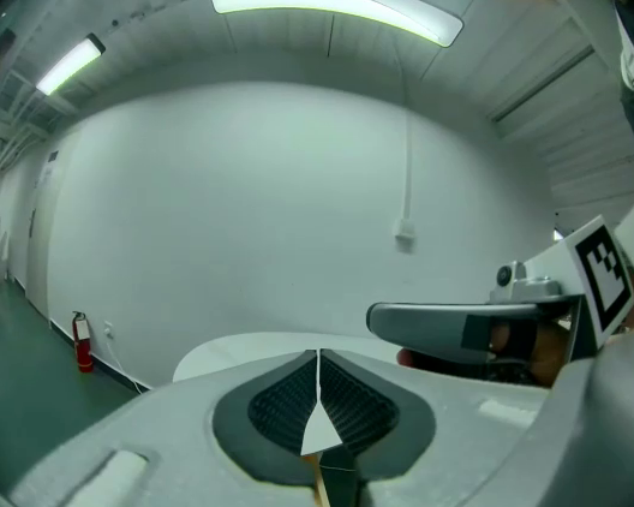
From the camera's point of view, which is nearer: pixel (x=364, y=141) or the tabletop @ (x=240, y=347)? Answer in a sentence.
The closer one is the tabletop @ (x=240, y=347).
Depth of pixel (x=298, y=117) from the viewer? Answer in a sentence.
It's roughly 90 centimetres from the lens.
If I'm looking through this camera, how far away is pixel (x=452, y=284)? Answer in a sentence.
Its depth is about 90 centimetres.
